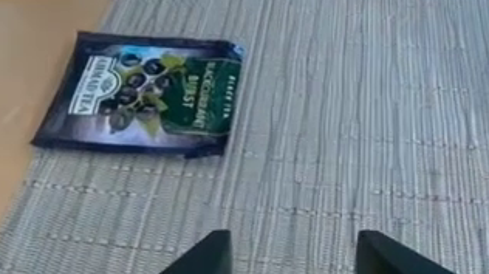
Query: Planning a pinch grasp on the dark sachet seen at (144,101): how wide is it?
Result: 7.5 cm.
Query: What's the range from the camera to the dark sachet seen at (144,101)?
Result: 20.9 cm.
